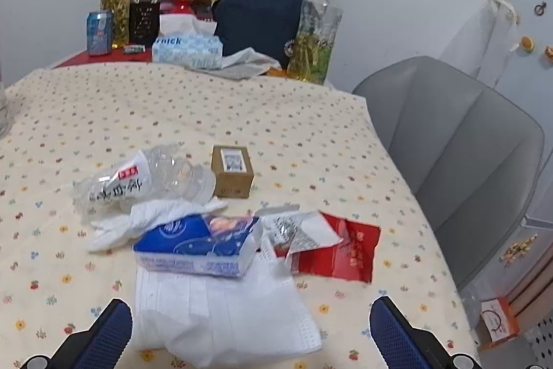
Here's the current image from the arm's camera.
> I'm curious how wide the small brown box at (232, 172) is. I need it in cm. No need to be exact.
~3 cm
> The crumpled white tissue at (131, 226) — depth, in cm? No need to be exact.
~18 cm
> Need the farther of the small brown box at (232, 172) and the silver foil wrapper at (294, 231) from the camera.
the small brown box
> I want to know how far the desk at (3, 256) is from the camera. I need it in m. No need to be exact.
~0.17 m
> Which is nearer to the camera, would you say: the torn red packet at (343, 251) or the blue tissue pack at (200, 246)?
the blue tissue pack
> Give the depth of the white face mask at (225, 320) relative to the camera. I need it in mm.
~163 mm
